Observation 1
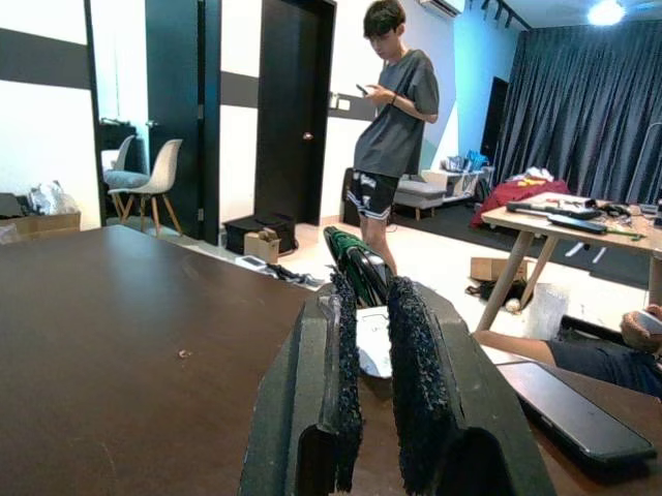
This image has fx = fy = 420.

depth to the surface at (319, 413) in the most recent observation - 66 mm.
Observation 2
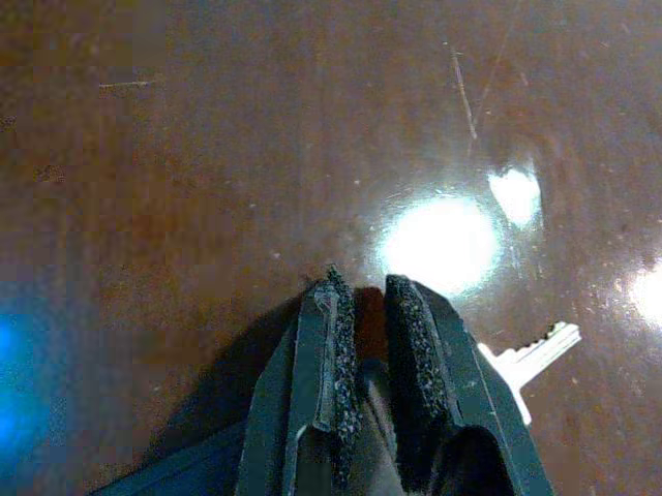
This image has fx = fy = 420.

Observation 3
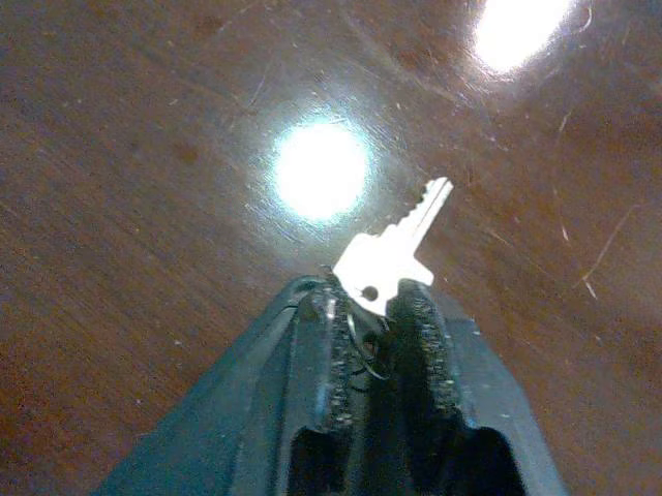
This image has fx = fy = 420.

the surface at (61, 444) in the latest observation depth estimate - 92 mm.
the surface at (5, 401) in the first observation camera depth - 359 mm.
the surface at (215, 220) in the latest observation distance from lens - 112 mm.
